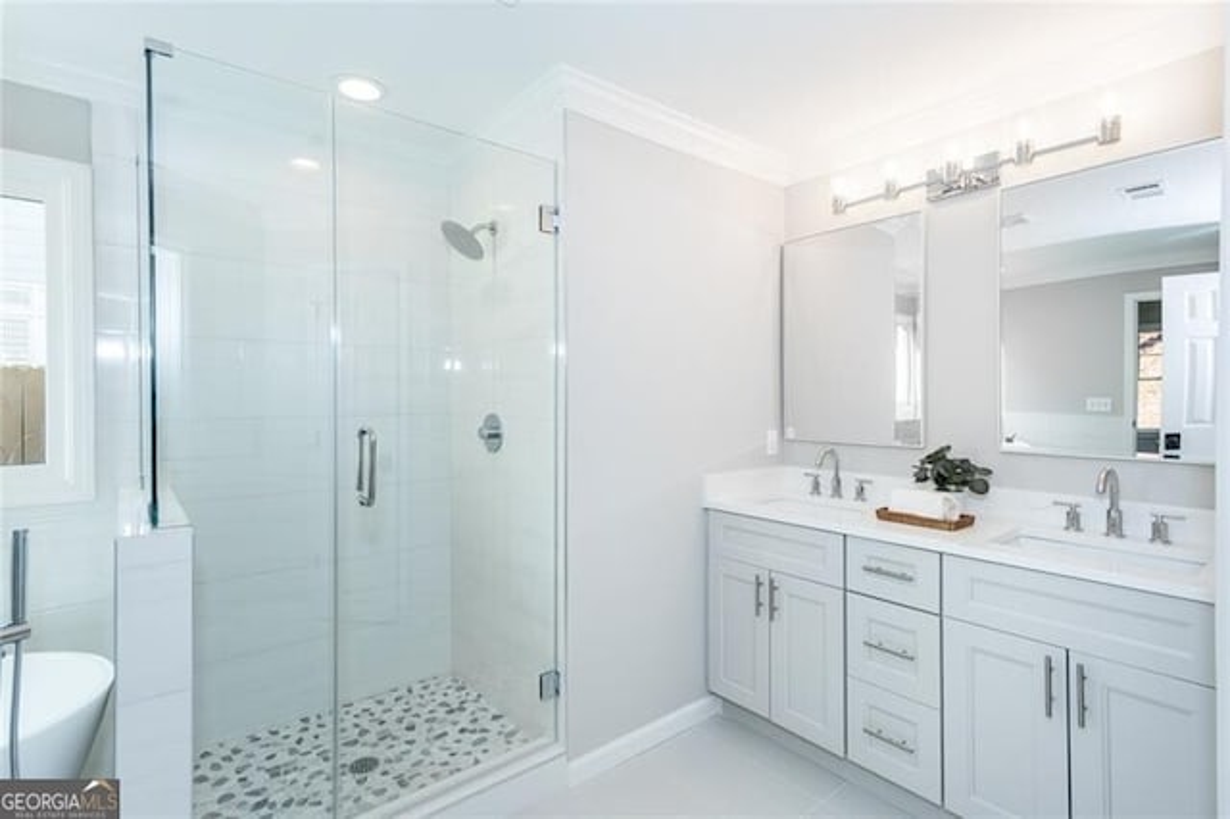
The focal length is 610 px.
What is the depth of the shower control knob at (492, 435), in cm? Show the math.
Opposite edges: (488, 413), (493, 454)
Real span ≈ 16.8 cm
Apparent span = √((493 − 488)² + (454 − 413)²) = 41 px
Distance from the camera = focal length × real span / apparent span = 610 × 16.8 / 41 = 250.0 cm
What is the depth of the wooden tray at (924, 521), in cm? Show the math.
Opposite edges: (875, 516), (974, 523)
Real span ≈ 35.3 cm
Apparent span = √((974 − 875)² + (523 − 516)²) = 99 px
Distance from the camera = focal length × real span / apparent span = 610 × 35.3 / 99 = 217.5 cm
